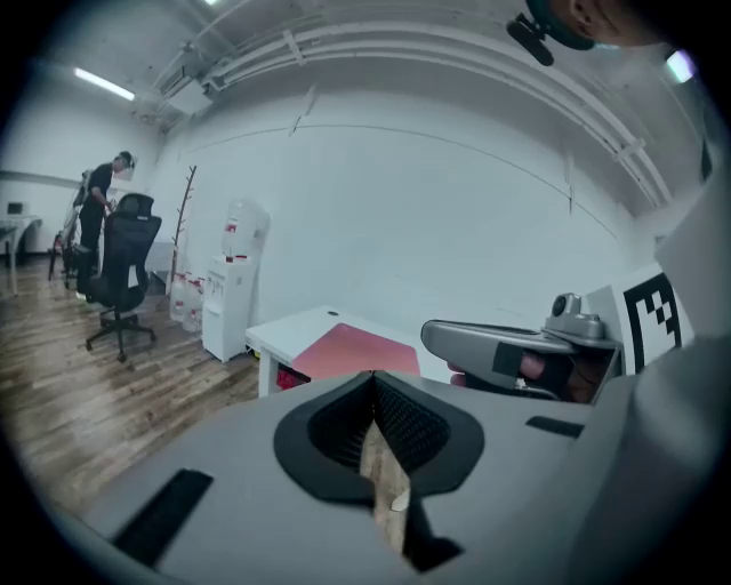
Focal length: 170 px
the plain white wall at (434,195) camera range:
101.0cm
